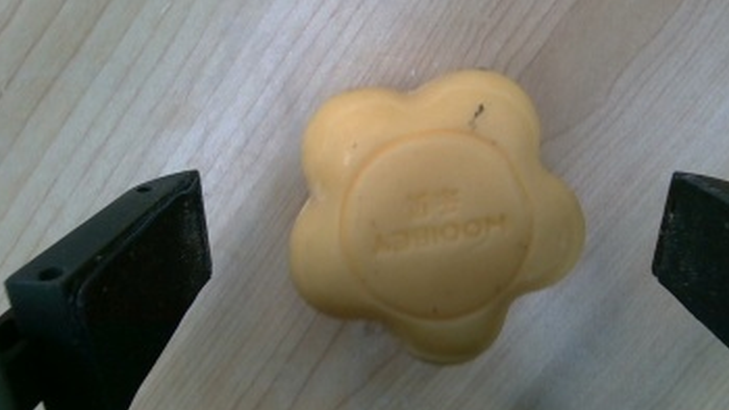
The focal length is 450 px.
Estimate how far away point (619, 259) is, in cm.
12.3
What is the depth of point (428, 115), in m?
0.091
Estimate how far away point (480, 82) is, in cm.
9.4
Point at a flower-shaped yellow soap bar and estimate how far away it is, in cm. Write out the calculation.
Pixel: (440, 227)
Opposite edges: (291, 246), (574, 196)
Apparent size = √((574 − 291)² + (246 − 196)²) = 287 px
True size ≈ 6.2 cm
Distance from the camera = focal length × true size ÷ apparent size = 450 × 6.2 ÷ 287 = 9.7 cm
